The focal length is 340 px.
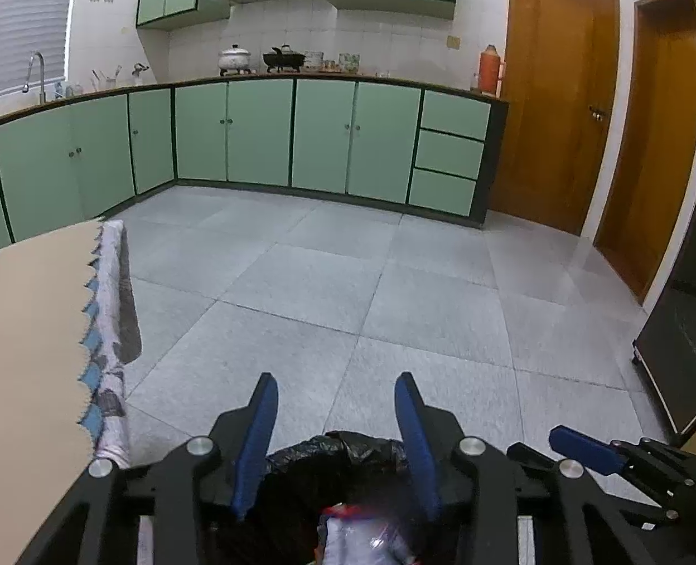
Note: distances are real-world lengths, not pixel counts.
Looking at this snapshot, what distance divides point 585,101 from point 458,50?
985mm

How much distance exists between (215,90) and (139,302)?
155.1 cm

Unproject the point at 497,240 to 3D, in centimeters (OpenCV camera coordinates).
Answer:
(85.0, -24.3, 181.4)

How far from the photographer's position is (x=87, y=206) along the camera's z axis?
1477 mm

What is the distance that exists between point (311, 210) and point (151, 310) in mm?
1108

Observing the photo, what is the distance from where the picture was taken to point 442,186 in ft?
6.09

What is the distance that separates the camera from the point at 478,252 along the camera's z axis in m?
1.64

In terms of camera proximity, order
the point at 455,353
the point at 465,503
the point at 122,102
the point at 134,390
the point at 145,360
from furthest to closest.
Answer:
the point at 122,102 > the point at 455,353 > the point at 145,360 > the point at 134,390 > the point at 465,503

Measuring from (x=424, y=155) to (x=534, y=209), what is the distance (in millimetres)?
1076

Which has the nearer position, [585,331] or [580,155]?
[585,331]

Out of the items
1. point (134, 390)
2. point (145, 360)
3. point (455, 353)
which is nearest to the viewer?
point (134, 390)

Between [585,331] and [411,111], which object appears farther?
[411,111]

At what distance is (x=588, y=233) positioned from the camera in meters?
2.15

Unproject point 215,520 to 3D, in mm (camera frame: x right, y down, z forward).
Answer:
(-32, 57, 63)

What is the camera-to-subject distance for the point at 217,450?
2.98 inches

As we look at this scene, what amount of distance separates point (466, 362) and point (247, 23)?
2.75 m

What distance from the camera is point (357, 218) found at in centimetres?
186.2

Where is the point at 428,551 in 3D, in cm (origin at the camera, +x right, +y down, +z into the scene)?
(11.3, 36.2, 35.0)

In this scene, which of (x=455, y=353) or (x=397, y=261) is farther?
(x=397, y=261)

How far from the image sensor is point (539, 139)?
200.2 cm

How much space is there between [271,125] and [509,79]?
162.3 centimetres

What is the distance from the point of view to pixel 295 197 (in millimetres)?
2107

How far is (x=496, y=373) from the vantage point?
0.92 metres
